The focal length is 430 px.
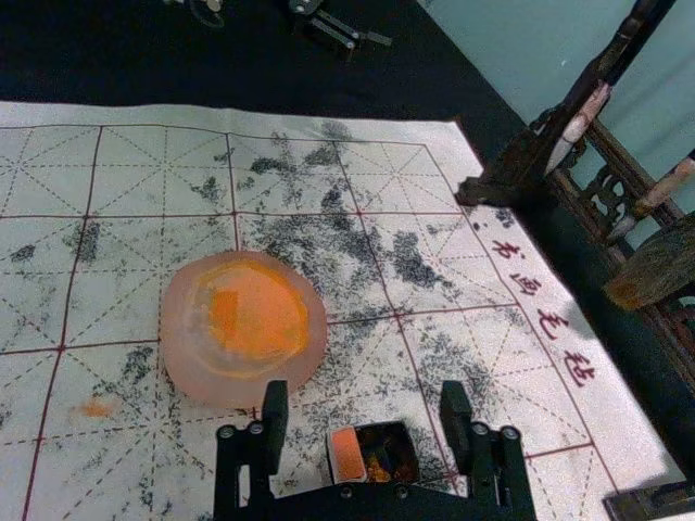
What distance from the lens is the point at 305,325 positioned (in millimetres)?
255

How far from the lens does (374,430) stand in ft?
0.643

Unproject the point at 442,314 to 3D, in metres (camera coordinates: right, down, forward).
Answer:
(0.068, 0.037, 0.297)

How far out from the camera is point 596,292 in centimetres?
34.5

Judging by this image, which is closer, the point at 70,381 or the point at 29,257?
the point at 70,381

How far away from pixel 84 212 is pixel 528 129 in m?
0.335

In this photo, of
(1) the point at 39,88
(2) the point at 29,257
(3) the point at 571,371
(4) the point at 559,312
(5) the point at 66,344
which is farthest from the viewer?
(1) the point at 39,88

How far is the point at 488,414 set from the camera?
0.842 feet

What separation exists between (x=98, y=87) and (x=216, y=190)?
17.0cm

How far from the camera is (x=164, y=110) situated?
381mm

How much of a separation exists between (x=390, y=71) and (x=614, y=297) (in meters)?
0.390

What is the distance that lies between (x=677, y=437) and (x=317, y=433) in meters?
0.231

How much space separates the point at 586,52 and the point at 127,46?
0.474m

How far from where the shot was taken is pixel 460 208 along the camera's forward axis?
383 mm

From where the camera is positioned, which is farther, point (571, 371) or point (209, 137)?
point (209, 137)

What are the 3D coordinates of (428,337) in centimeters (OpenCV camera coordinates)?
(5.5, 5.1, 28.3)

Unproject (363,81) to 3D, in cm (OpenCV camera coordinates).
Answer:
(2.1, -20.8, 49.6)

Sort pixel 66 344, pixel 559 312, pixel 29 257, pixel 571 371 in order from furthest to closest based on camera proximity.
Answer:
pixel 559 312 > pixel 571 371 > pixel 29 257 > pixel 66 344

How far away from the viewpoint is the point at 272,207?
0.332 m

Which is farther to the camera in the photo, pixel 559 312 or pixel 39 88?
pixel 39 88

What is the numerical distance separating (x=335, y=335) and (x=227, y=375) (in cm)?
7.4

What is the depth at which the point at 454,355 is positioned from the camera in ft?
0.916

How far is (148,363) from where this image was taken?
0.235 meters
